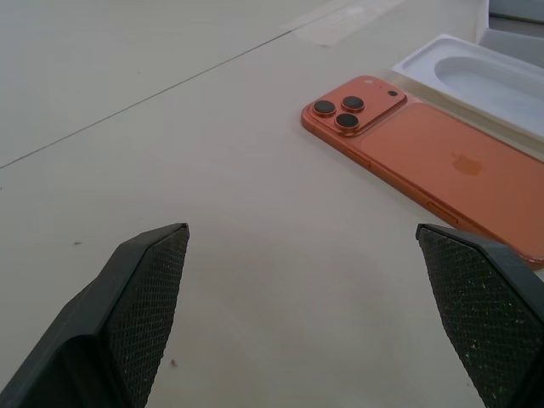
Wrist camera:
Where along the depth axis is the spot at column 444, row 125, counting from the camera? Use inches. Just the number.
8.5
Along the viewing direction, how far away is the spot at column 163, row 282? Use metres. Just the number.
0.080
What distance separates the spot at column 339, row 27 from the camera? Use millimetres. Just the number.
322
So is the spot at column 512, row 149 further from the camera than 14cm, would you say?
Yes
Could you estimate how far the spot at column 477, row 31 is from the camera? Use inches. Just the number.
12.1
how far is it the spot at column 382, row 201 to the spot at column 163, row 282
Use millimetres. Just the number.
139
